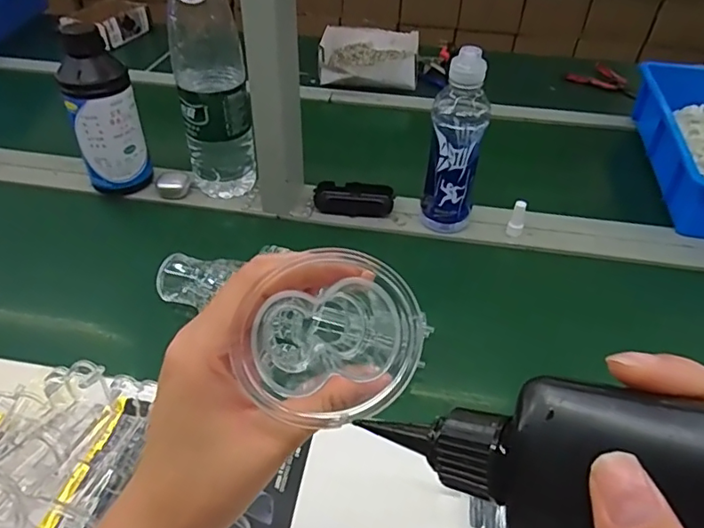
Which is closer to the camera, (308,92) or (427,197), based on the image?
(427,197)

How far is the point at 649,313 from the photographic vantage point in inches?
28.79

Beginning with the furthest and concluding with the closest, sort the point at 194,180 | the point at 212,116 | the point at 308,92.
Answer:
the point at 308,92
the point at 194,180
the point at 212,116

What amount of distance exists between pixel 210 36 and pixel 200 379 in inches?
23.03

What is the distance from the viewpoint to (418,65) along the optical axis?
3.590 feet

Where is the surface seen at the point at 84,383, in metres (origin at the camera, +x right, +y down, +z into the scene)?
(-0.221, 0.099, 0.452)

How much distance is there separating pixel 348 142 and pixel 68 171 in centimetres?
52.0

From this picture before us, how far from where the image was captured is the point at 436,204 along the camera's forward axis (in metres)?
0.714

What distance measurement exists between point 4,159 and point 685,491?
965 millimetres

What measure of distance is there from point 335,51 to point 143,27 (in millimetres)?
457

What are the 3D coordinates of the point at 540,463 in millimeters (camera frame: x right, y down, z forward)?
(52, 56, 152)

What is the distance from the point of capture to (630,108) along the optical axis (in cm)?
104.3

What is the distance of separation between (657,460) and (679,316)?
0.684 meters

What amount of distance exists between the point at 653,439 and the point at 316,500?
363mm

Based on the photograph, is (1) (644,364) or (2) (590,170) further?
(2) (590,170)

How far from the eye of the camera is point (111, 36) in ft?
3.905

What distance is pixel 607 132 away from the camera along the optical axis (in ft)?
3.276

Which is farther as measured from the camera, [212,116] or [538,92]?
[538,92]

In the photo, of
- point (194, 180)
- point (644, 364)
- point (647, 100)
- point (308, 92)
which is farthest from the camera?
point (308, 92)

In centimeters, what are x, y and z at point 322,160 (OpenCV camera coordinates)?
(-6.1, -21.4, 112.6)

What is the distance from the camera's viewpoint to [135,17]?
1.234 m

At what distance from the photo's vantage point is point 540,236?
74.7 centimetres

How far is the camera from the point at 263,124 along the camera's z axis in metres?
0.667
